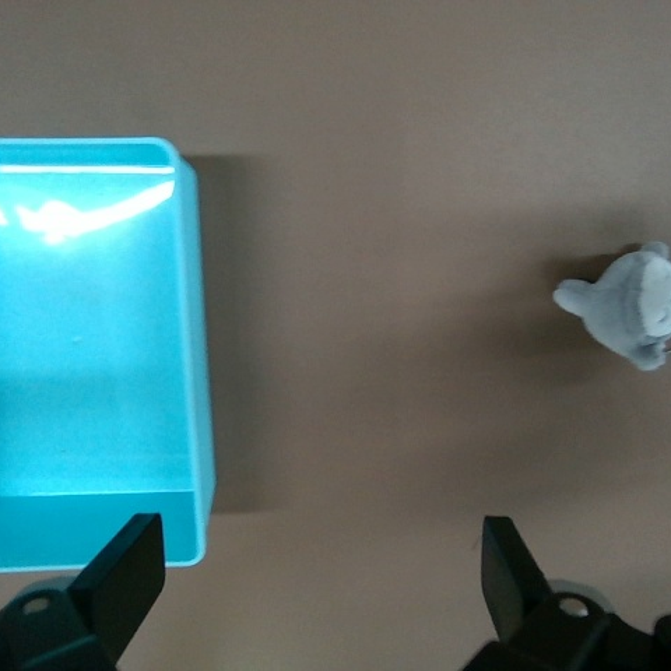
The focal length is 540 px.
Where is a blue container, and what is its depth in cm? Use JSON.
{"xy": [59, 390], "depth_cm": 49.0}
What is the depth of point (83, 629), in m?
0.093
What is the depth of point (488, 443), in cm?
53.8
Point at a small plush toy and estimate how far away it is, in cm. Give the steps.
Location: (633, 311)
Endpoints: (609, 266), (654, 368)
Size in pixels = √((654 − 609)² + (368 − 266)²) = 111 px
Actual size ≈ 9.4 cm
Distance = focal length × actual size ÷ size in pixels = 540 × 9.4 ÷ 111 = 45.7 cm
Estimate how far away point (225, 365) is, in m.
0.496
